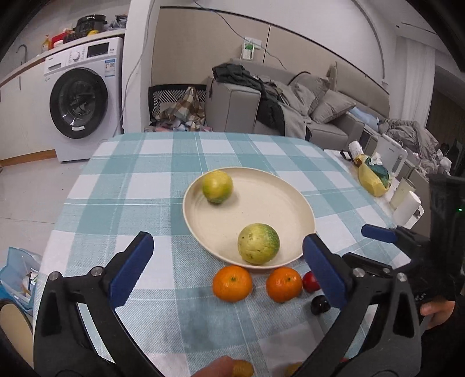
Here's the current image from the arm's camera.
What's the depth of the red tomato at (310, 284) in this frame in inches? 6.5 in
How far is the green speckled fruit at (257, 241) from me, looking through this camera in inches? 7.0 in
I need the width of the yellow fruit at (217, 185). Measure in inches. 1.8 in
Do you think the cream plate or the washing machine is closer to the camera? the cream plate
